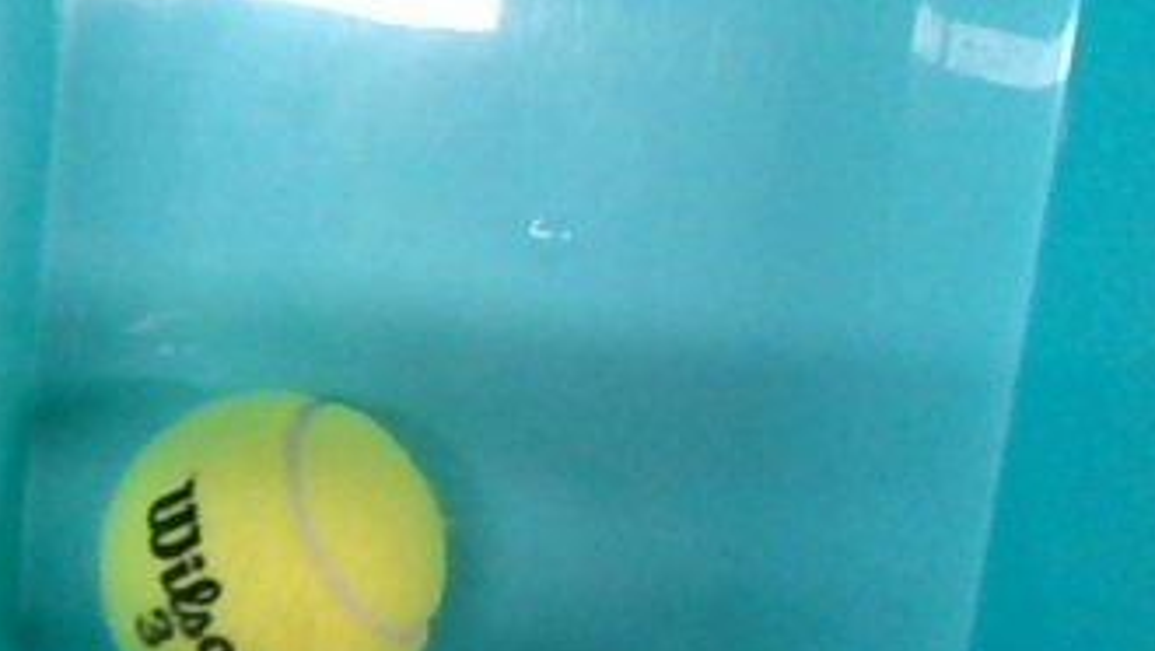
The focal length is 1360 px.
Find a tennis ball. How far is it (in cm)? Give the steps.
Position in the image: (274, 561)
Opposite edges: (103, 565), (442, 565)
Apparent size = 442 − 103 = 339 px
Real size ≈ 6.3 cm
Depth = focal length × real size / apparent size = 1360 × 6.3 / 339 = 25.3 cm
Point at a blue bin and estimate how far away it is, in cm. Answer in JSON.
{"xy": [771, 15], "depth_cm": 28.7}
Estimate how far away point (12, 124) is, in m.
0.256
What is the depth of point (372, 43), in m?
0.284
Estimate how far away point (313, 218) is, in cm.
28.9
